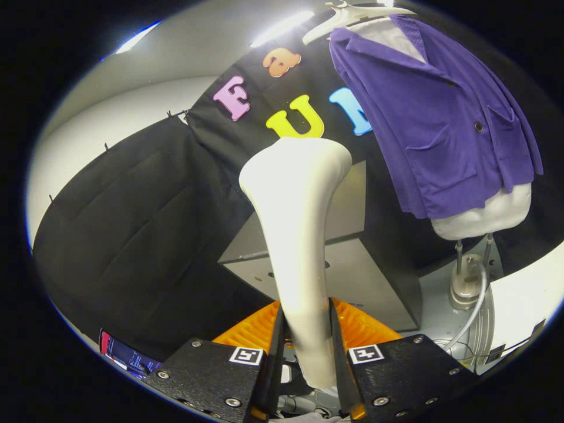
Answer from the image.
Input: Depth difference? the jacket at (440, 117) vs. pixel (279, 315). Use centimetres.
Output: 13.4
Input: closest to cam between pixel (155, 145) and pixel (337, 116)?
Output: pixel (337, 116)
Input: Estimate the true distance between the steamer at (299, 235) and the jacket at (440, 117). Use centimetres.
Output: 40.7
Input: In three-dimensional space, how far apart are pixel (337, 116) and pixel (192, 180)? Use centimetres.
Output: 94.7
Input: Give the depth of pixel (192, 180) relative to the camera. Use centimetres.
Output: 112.7
